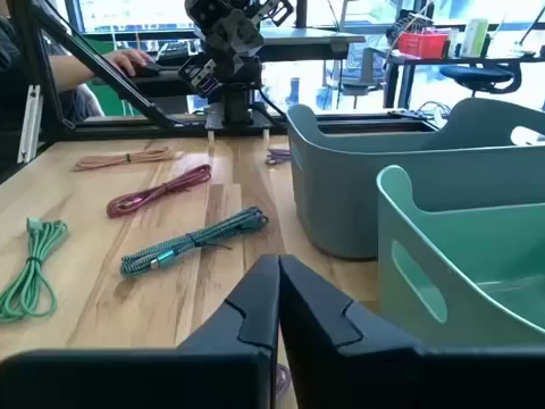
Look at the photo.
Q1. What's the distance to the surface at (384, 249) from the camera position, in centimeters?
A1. 24.8 cm.

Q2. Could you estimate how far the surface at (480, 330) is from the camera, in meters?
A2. 0.160 m.

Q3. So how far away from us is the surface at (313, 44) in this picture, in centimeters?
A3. 104.9 cm.

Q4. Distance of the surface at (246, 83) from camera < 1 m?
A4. Yes.

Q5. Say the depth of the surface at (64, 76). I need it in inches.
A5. 26.7 in.

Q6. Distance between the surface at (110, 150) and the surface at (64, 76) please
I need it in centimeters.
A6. 19.1 cm.

